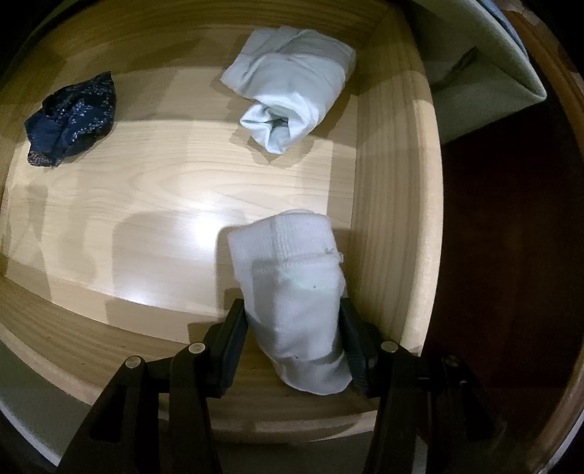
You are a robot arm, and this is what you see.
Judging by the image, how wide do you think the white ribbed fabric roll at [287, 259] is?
Just about 4.1cm.

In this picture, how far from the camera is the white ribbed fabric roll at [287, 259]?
The camera is 8.0cm from the white ribbed fabric roll at [287, 259].

